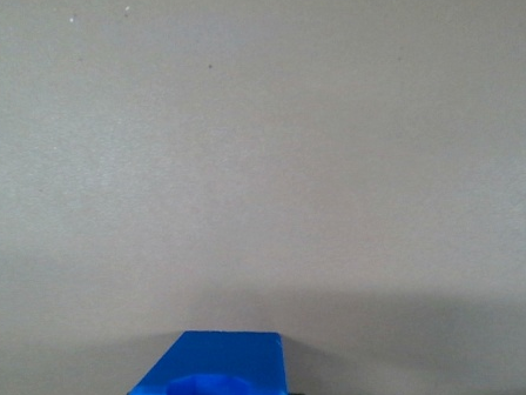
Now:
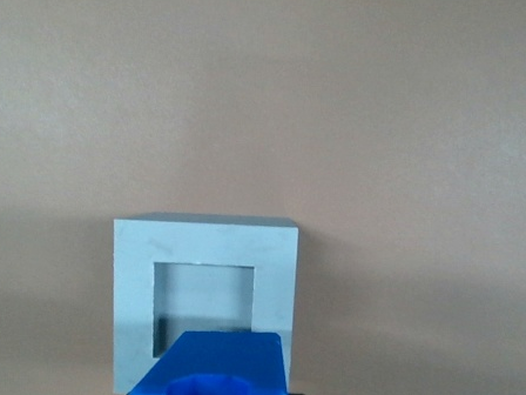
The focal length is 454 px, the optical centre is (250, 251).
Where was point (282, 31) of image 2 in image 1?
out of view
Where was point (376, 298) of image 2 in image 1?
out of view
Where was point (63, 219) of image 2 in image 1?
[503, 394]
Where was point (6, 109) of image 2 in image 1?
[417, 240]
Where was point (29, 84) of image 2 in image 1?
[453, 202]
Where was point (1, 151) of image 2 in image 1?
[409, 299]
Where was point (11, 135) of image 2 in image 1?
[424, 276]
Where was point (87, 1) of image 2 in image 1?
out of view
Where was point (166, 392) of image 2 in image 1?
on the gripper
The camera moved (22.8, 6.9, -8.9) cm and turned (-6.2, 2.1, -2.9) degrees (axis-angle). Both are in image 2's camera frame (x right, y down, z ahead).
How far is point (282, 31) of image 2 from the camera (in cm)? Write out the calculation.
Same point in image 1: out of view, so can't triangulate
Depth by eye ≈ 28.3 cm
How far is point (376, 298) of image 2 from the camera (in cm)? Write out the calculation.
Same point in image 1: out of view, so can't triangulate
Depth by eye ≈ 30.2 cm
